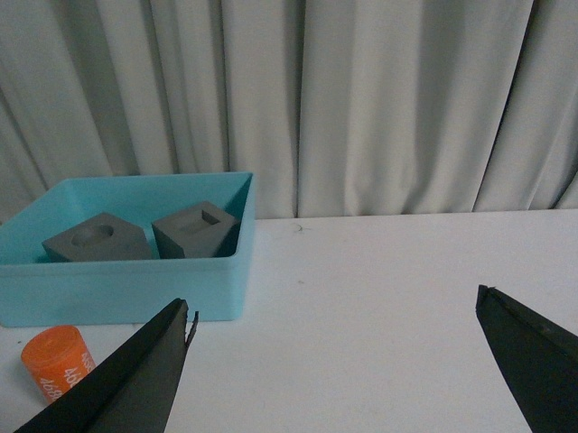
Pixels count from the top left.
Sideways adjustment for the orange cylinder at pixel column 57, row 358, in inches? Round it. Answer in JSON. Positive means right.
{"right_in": -8}
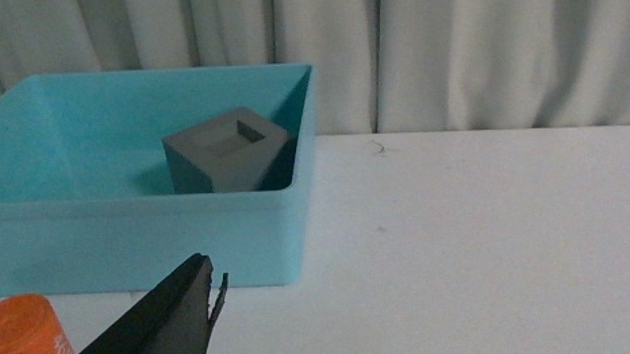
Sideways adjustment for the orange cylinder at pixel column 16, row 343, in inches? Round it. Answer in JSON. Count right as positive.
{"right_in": -8}
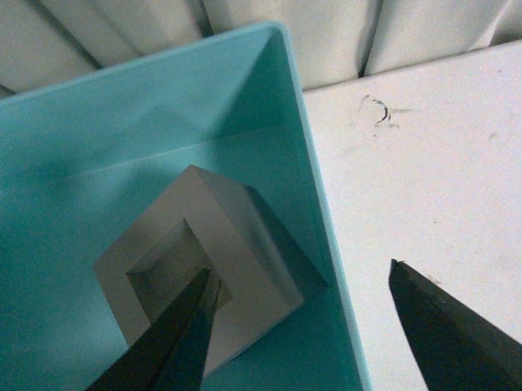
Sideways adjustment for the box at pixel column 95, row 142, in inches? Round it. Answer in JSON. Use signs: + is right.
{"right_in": -6}
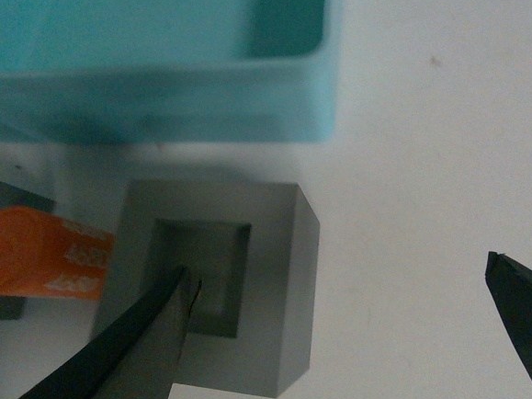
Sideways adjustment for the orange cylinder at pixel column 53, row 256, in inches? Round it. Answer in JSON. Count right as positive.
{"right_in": -5}
